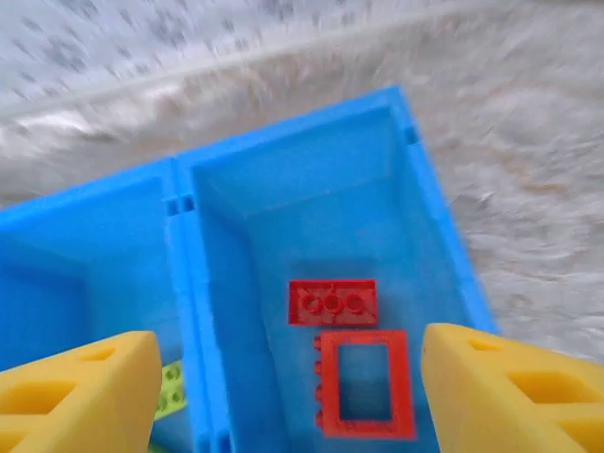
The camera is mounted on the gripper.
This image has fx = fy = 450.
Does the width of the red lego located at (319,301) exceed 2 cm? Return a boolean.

true

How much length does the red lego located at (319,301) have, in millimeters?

63 mm

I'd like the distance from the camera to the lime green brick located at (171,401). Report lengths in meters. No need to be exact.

0.32 m

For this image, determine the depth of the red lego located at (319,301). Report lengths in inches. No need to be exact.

13 in

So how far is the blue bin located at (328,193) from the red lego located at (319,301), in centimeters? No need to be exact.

9 cm

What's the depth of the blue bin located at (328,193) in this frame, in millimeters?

373 mm

